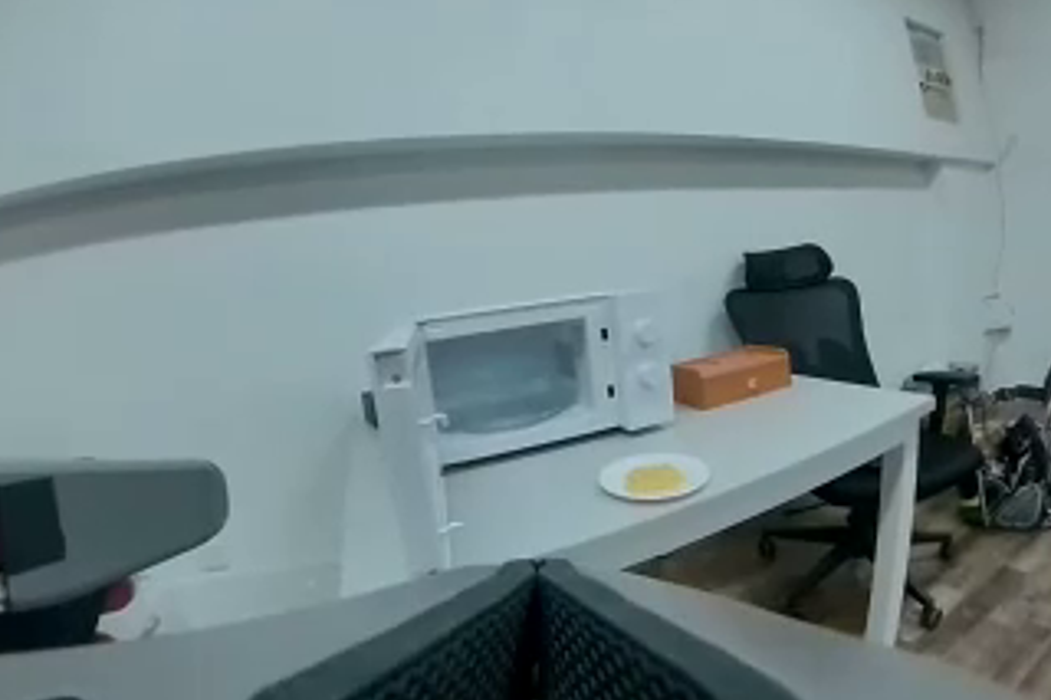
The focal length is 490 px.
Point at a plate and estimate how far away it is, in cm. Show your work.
Location: (655, 478)
Edges: (599, 478), (707, 478)
Size in the image = 707 - 599 = 108 px
Real size ≈ 15.1 cm
Distance from the camera = focal length × real size / size in the image = 490 × 15.1 / 108 = 68.5 cm
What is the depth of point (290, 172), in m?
1.319
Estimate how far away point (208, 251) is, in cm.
124.2
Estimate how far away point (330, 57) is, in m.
1.216
